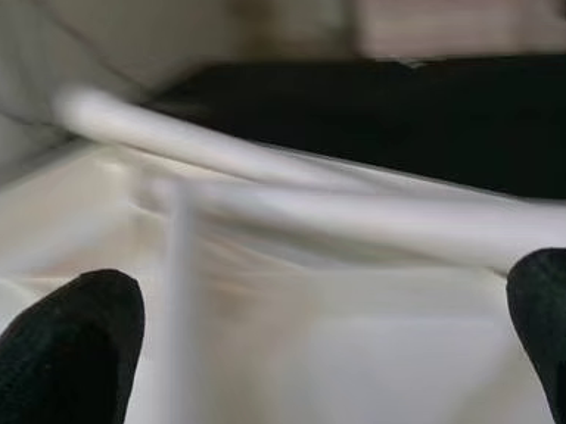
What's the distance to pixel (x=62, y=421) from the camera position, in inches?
About 2.7 in.
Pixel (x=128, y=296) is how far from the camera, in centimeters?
About 9.3 cm.
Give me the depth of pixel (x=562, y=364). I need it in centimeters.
About 8.2 cm.
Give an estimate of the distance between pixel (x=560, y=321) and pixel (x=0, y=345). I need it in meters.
About 0.074 m.
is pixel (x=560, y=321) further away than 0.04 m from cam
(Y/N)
Y.
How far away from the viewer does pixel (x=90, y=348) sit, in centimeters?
About 7.7 cm.
